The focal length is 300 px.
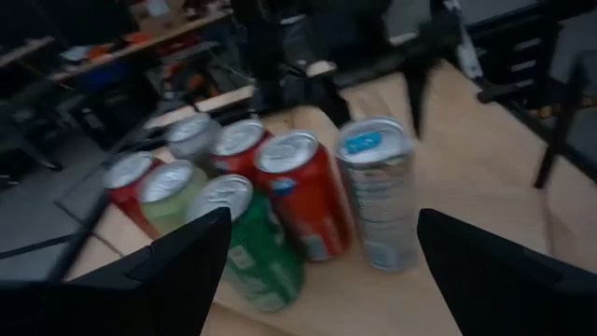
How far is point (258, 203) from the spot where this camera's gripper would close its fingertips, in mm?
117

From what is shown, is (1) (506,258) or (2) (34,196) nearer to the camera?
(1) (506,258)

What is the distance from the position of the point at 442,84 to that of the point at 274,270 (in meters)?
0.475

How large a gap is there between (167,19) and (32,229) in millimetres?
2000

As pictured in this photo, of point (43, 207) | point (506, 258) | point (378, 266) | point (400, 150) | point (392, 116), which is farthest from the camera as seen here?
point (43, 207)

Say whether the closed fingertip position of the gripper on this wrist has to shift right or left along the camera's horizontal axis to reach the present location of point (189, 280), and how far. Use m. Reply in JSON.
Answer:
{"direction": "left", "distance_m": 0.037}

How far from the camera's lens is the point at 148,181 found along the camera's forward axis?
0.279m

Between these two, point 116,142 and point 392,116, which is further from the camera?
point 116,142

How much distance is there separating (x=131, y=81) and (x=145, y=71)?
0.399 meters

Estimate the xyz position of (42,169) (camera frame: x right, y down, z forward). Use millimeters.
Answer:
(-2830, -14, 3276)

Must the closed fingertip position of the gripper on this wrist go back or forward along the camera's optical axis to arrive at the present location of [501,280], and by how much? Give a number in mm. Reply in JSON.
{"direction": "back", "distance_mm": 40}

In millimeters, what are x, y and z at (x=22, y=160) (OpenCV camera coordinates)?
(-3031, -116, 3263)

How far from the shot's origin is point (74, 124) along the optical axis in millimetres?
3570

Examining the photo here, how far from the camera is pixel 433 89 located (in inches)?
21.38

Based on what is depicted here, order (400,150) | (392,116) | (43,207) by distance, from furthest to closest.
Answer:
1. (43,207)
2. (392,116)
3. (400,150)

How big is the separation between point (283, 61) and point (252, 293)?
1.718 feet

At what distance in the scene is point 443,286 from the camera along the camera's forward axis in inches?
3.60

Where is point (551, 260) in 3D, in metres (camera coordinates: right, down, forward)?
(0.057, 0.020, 0.068)

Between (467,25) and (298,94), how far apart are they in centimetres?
37.2

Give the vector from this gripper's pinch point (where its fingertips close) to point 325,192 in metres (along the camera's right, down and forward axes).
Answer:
(0.010, -0.001, 0.136)

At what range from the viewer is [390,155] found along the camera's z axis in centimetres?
19.4

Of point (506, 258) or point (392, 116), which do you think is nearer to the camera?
point (506, 258)

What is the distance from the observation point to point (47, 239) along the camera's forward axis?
219.9cm

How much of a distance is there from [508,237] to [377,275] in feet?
0.386

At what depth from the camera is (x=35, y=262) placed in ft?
6.667

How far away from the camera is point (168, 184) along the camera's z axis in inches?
10.53

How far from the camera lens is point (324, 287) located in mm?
277
